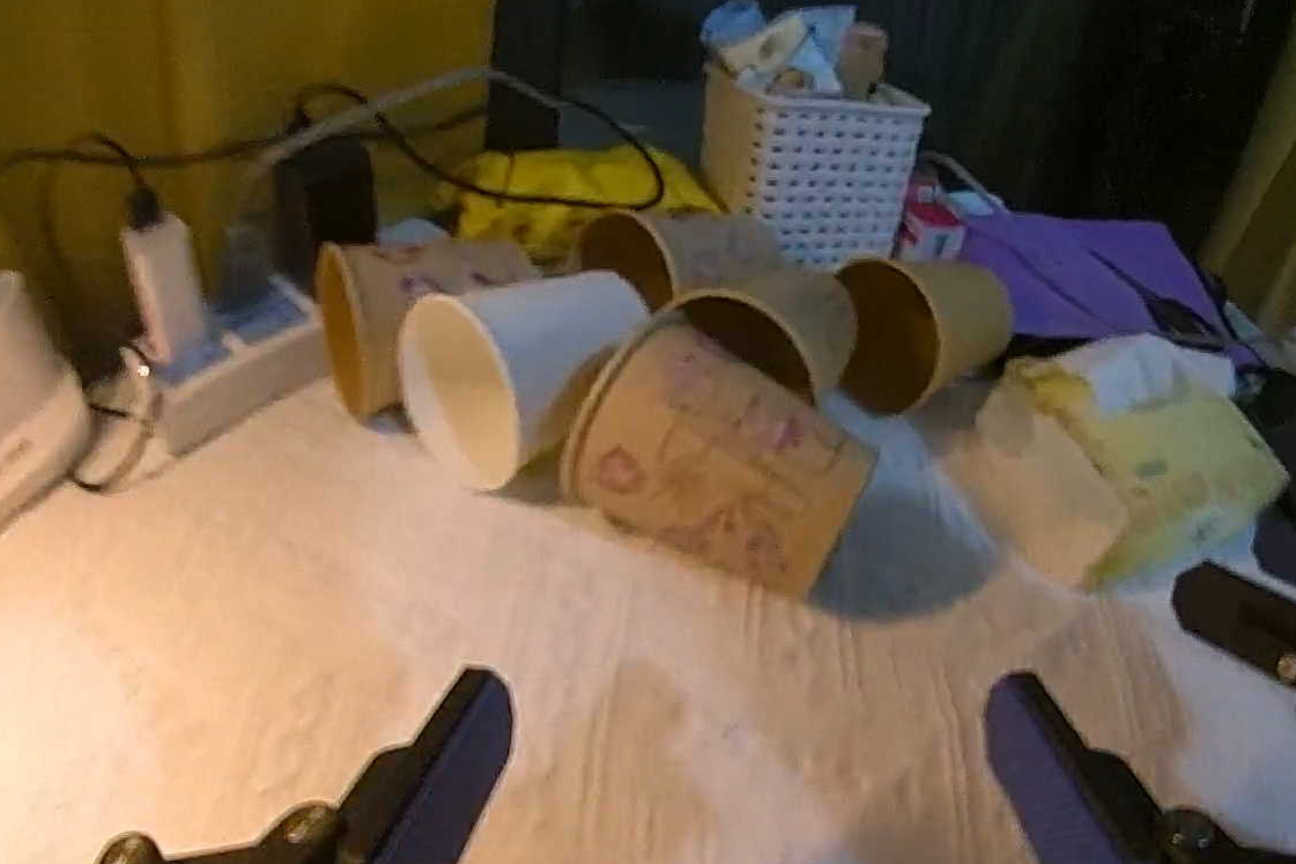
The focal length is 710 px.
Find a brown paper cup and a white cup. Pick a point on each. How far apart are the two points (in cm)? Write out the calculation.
Brown paper cup: at (687, 445), depth: about 20.5 cm
White cup: at (501, 367), depth: about 21.2 cm
Offset in the image plane: about 6.6 cm
Depth offset = 21.2 - 20.5 = 0.7 cm
Straight-line distance = sqrt(offset in the image plane^2 + depth offset^2) = sqrt(6.6^2 + 0.7^2) = 6.6 cm
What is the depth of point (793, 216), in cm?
34.7
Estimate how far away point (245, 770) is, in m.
0.157
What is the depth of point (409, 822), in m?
0.078
